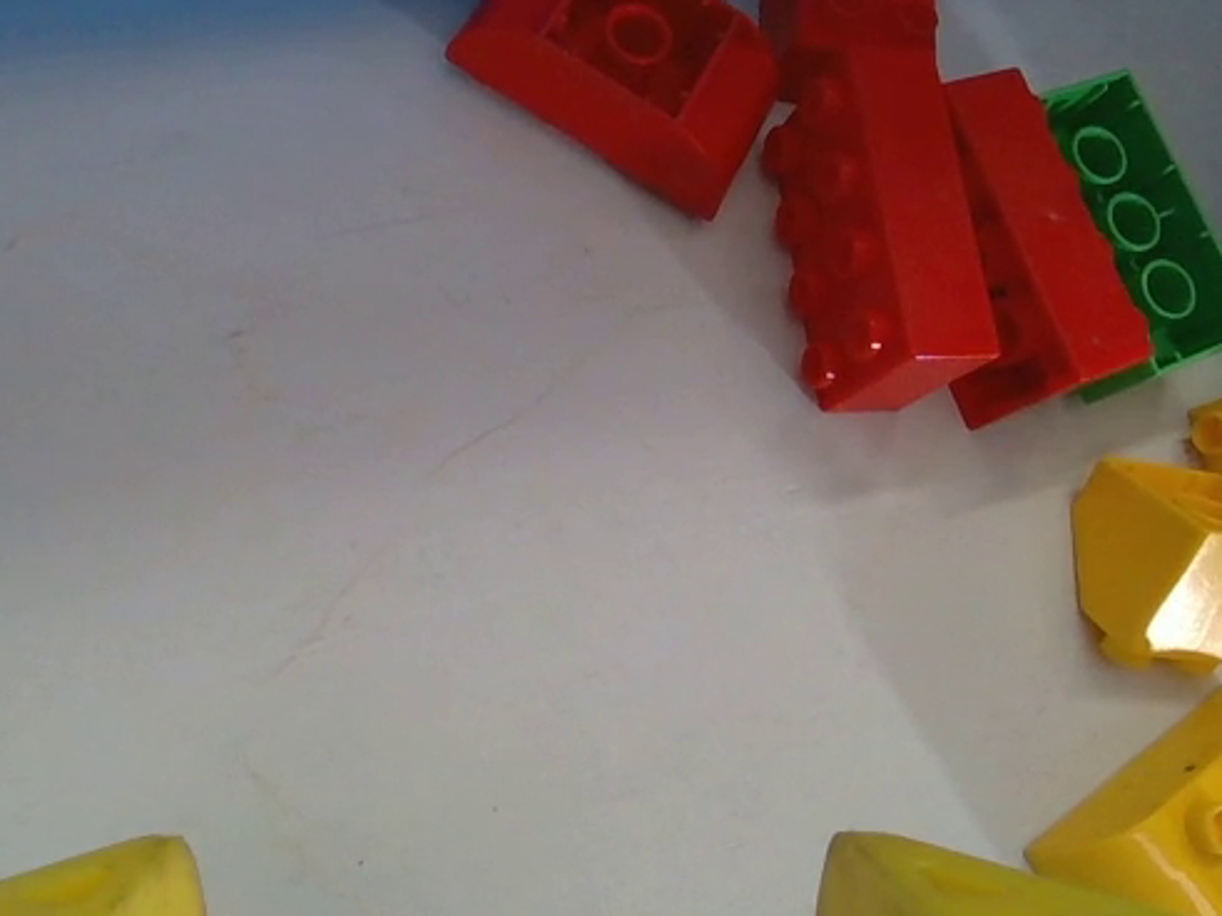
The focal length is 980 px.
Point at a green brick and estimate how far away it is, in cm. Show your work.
Pixel: (1175, 272)
Opposite edges: (1065, 89), (1174, 367)
Apparent size = sqrt((1174 - 1065)^2 + (367 - 89)^2) = 299 px
Physical size: about 6.4 cm
Distance = focal length * physical size / apparent size = 980 * 6.4 / 299 = 21.0 cm
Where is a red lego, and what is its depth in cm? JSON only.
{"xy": [596, 36], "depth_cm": 18.5}
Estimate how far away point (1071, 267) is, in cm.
18.2
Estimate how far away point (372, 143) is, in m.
0.192
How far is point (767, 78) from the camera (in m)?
0.192
